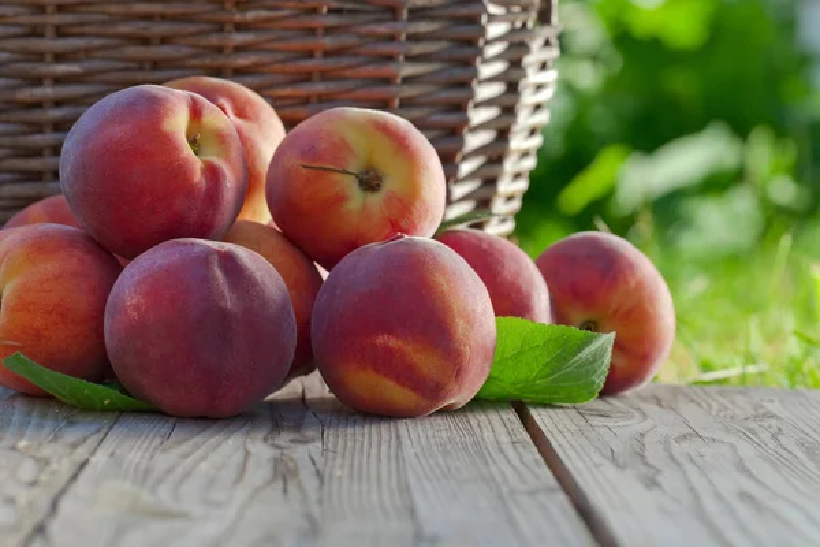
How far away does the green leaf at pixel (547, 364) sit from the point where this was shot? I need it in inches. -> approximately 29 inches
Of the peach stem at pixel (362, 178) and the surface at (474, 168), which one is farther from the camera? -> the surface at (474, 168)
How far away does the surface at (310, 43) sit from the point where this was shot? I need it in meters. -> approximately 0.87 meters
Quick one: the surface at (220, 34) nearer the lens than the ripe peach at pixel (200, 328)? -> no
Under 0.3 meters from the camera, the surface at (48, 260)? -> no
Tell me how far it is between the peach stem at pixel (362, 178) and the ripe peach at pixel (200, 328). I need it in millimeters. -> approximately 104 millimeters
